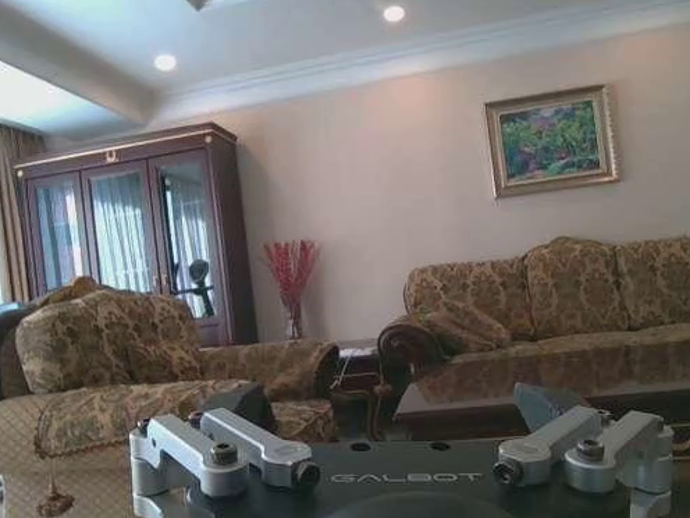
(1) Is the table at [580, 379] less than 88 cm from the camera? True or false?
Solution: false
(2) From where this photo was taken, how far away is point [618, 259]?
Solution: approx. 316 cm
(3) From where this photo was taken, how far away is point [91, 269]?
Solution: approx. 370 cm
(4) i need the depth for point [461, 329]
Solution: approx. 284 cm
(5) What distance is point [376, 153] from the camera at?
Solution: approx. 374 cm
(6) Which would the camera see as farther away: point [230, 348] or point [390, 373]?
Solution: point [390, 373]
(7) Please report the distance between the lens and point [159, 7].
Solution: approx. 294 cm
